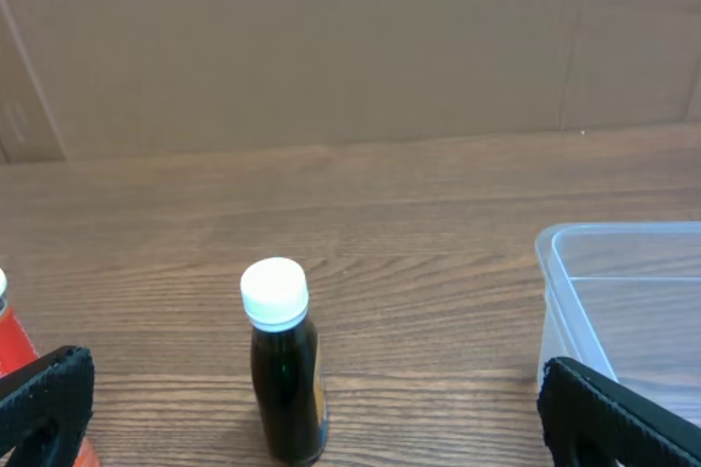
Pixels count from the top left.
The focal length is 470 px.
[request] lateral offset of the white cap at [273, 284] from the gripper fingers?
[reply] Left 1.8 cm
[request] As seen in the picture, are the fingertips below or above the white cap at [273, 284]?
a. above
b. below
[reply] b
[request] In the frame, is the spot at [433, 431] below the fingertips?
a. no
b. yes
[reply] b
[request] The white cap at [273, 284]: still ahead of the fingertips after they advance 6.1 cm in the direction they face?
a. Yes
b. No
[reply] a
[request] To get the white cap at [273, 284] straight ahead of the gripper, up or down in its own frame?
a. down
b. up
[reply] a
